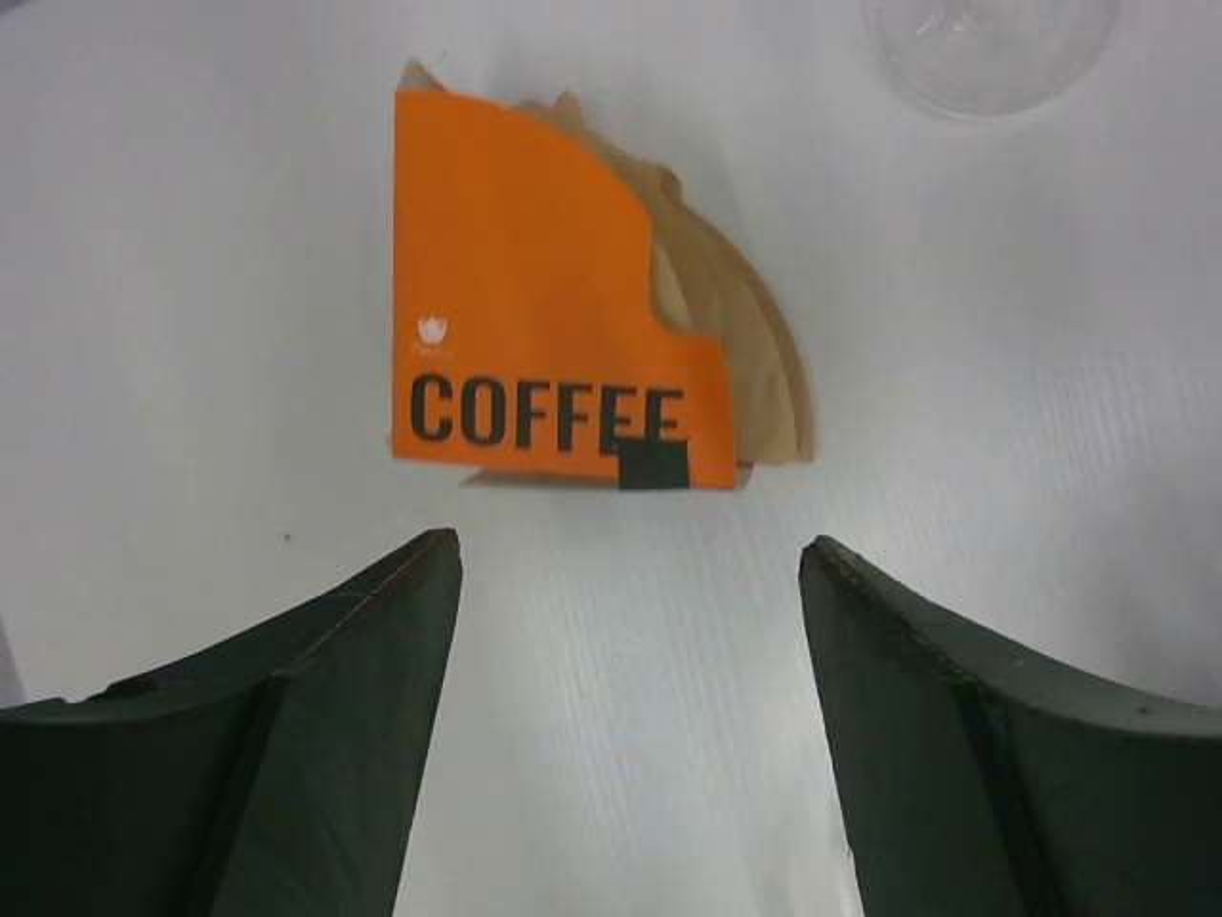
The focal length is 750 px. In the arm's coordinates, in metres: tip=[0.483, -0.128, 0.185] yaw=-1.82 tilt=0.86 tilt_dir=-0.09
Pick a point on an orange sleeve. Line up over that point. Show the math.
Orange sleeve: at (545, 325)
Spot straight below the gripper: (699, 498)
Offset right in the picture ≈ -0.046 m
Offset up in the picture ≈ 0.062 m
Picture right, in the arm's axes = (cos(yaw), sin(yaw)) = (cos(-1.82), sin(-1.82)) = (-0.247, -0.969)
Picture up, in the arm's axes = (-sin(yaw), cos(yaw)) = (0.969, -0.247)
Move = offset right × picture right + offset up × picture up = -0.046 × (-0.247, -0.969) + 0.062 × (0.969, -0.247) = (0.071, 0.029) m
Target = tip + move = (0.483, -0.128) + (0.071, 0.029) = (0.554, -0.099) m
Length of the move = √(0.071² + 0.029²) = 0.077 m
Lined up already (within 0.02 m)? 0.077 ≥ 0.02, so no
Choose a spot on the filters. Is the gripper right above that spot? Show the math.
Filters: at (745, 337)
Spot straight below the gripper: (699, 498)
Offset right in the picture ≈ 0.019 m
Offset up in the picture ≈ 0.060 m
Picture right, in the arm's axes = (cos(yaw), sin(yaw)) = (cos(-1.82), sin(-1.82)) = (-0.247, -0.969)
Picture up, in the arm's axes = (-sin(yaw), cos(yaw)) = (0.969, -0.247)
Move = offset right × picture right + offset up × picture up = 0.019 × (-0.247, -0.969) + 0.060 × (0.969, -0.247) = (0.053, -0.033) m
Target = tip + move = (0.483, -0.128) + (0.053, -0.033) = (0.536, -0.161) m
Length of the move = √(0.053² + (-0.033)²) = 0.062 m
Lined up (within 0.02 m)? 0.062 ≥ 0.02, so no
